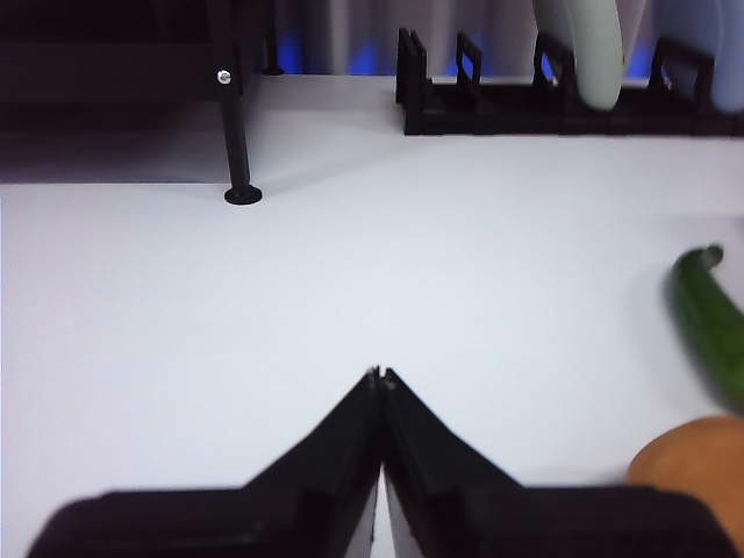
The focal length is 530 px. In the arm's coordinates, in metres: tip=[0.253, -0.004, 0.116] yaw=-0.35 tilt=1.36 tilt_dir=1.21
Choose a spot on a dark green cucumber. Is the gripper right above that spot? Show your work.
Dark green cucumber: pixel (712, 320)
Where the gripper would land: below the image
Error right in the image ≈ 0.176 m
Error up in the image ≈ 0.123 m
Image right, in the arm's axes = (cos(yaw), sin(yaw)) = (cos(-0.35), sin(-0.35)) = (0.939, -0.343)
Image up, in the arm's axes = (-sin(yaw), cos(yaw)) = (0.343, 0.939)
Move = error right × image right + error up × image up = 0.176 × (0.939, -0.343) + 0.123 × (0.343, 0.939) = (0.207, 0.055) m
New position = tip + move = (0.253, -0.004) + (0.207, 0.055) = (0.460, 0.051) m
Length of the move = √(0.207² + 0.055²) = 0.214 m
Lined up (within 0.02 m)? 0.214 ≥ 0.02, so no
